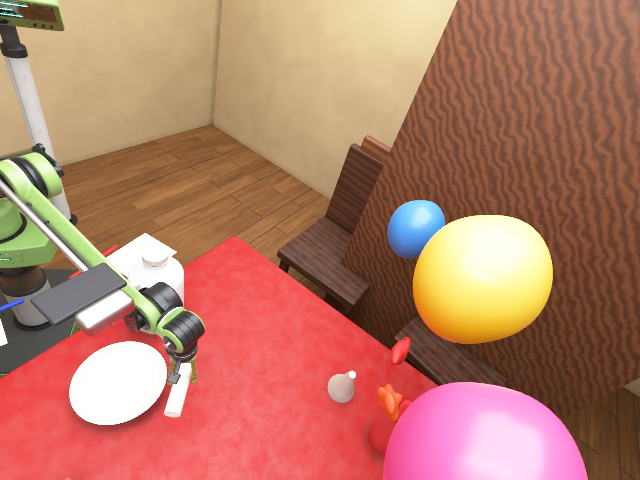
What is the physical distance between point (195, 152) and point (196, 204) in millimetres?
802

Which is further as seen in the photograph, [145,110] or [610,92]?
[145,110]

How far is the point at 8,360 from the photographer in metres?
1.551

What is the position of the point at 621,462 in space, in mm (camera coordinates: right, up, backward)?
(1923, -1419, -2257)

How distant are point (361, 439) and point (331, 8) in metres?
2.828

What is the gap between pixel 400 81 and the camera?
2626 millimetres

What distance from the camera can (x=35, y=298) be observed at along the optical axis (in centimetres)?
41.1

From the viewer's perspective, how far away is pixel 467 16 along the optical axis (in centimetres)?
126.3

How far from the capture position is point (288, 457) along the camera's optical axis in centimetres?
109.7

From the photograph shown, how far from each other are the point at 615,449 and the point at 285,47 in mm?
3814

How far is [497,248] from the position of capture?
0.782m

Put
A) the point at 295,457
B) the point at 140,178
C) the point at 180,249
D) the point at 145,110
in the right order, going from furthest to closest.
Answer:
the point at 145,110, the point at 140,178, the point at 180,249, the point at 295,457

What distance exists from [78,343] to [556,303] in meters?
1.877

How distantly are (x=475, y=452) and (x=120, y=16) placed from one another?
10.842 feet

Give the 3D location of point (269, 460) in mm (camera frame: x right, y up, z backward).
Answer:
(-154, -671, -1077)

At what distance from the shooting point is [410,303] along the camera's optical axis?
79.08 inches

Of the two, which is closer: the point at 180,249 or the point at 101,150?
the point at 180,249

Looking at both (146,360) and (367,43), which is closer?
(146,360)

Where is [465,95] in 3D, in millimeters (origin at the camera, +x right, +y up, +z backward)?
(567, 564, -1380)

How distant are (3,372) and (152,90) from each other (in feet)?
8.163

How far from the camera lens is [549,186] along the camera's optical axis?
136.2 centimetres

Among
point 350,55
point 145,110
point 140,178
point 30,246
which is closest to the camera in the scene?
point 30,246

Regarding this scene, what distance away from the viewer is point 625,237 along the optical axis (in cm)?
130.0
